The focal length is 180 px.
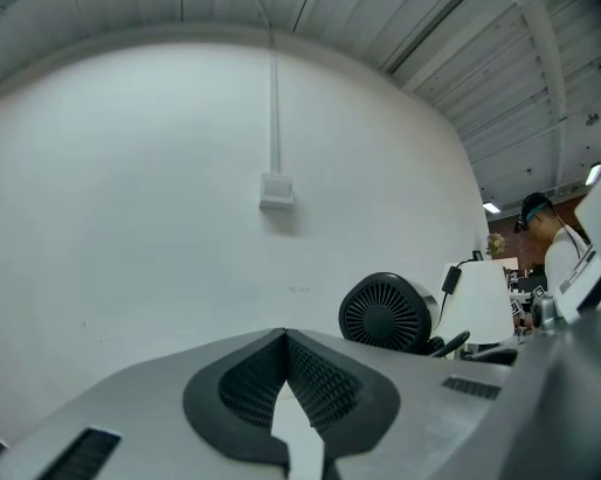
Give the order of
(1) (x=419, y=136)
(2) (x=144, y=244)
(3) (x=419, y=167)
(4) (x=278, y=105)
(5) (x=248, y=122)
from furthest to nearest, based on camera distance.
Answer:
(1) (x=419, y=136), (3) (x=419, y=167), (4) (x=278, y=105), (5) (x=248, y=122), (2) (x=144, y=244)

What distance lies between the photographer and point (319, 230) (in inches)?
19.84

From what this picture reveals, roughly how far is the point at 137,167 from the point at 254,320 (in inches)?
20.38

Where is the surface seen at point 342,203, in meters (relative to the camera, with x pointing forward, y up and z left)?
(0.547, 0.114, -0.131)

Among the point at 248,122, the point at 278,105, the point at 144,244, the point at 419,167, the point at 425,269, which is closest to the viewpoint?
the point at 144,244

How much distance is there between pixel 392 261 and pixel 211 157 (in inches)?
26.11

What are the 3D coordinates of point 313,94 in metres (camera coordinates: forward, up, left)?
(0.602, 0.595, -0.063)

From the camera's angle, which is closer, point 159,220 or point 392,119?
point 159,220

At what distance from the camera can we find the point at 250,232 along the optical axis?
43.4cm

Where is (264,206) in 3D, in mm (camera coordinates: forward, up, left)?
(445, 88, 92)

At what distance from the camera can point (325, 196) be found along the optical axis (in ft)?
1.738

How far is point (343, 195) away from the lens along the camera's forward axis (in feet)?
1.817

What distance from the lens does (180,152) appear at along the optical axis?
1.295 ft

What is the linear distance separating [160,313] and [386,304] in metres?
0.459

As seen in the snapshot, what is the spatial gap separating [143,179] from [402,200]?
880 millimetres

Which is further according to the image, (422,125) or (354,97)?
(422,125)

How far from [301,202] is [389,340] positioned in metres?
0.431

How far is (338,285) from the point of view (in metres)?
0.498

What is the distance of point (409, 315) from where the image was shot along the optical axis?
103mm

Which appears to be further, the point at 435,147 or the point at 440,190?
the point at 435,147

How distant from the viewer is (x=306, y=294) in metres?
0.461

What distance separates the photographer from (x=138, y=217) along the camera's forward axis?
33.5 cm

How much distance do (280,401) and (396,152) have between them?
3.349ft
